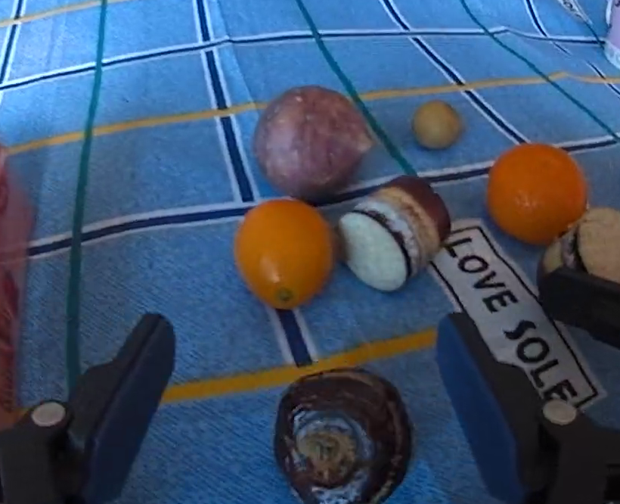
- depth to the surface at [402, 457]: 106 millimetres
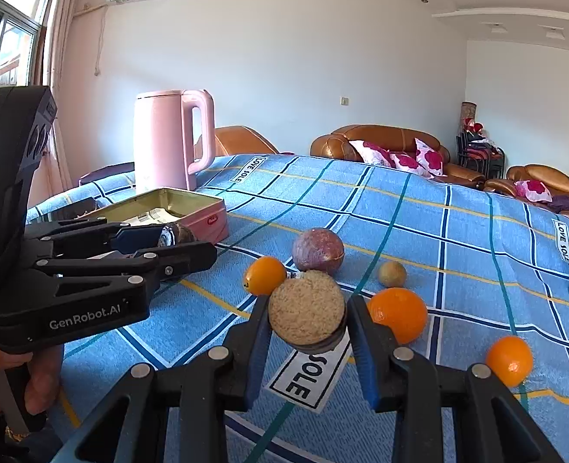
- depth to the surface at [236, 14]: 1861 millimetres
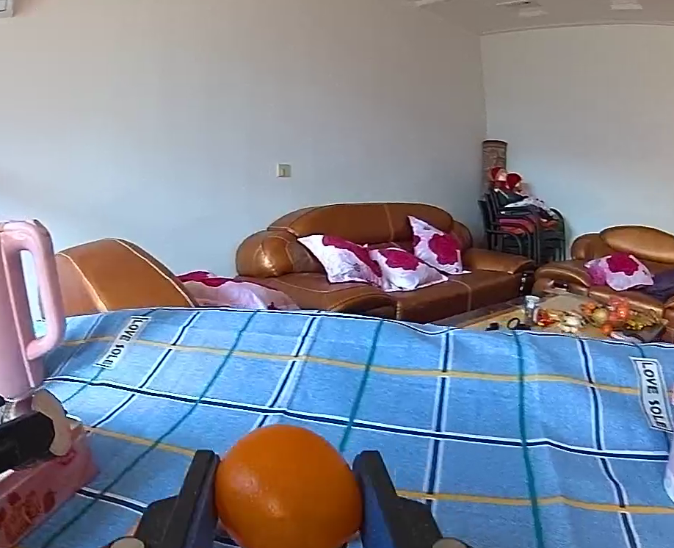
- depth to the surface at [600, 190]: 3639 millimetres
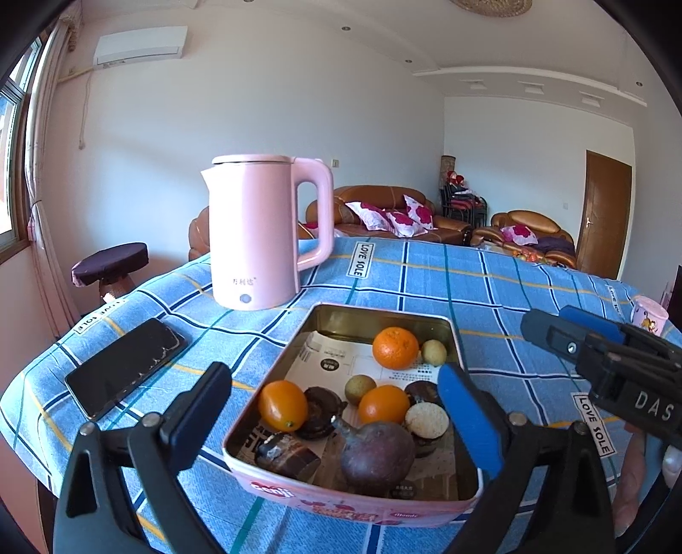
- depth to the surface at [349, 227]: 2355 millimetres
